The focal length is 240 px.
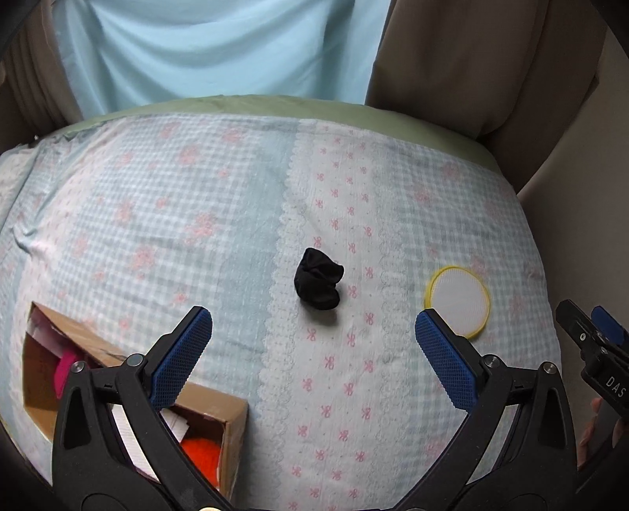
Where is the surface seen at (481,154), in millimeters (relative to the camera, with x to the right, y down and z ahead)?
(443, -229, 506)

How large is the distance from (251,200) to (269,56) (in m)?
0.577

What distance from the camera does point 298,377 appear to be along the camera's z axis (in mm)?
248

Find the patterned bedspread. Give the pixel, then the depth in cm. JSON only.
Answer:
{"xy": [157, 220], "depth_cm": 32.3}

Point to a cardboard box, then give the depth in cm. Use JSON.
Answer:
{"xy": [232, 413], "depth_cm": 16.1}

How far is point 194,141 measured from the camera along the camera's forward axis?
40.6cm

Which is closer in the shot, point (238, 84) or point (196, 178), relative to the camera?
point (196, 178)

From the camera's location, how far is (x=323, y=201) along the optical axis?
0.362m

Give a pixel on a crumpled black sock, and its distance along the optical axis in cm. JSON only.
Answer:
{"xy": [317, 284], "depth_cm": 26.8}

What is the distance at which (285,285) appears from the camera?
30.1cm

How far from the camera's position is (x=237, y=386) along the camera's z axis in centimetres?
23.6

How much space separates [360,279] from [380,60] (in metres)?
0.513

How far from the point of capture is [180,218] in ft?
1.083

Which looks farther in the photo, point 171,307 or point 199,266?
point 199,266

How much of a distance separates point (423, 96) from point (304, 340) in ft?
1.964

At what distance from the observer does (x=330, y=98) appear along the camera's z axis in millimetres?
722

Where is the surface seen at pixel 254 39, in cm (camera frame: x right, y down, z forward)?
(-18.7, -61.7, 53.8)

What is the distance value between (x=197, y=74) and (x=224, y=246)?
0.726m

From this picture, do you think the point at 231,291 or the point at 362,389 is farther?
the point at 231,291

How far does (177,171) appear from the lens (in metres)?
0.372
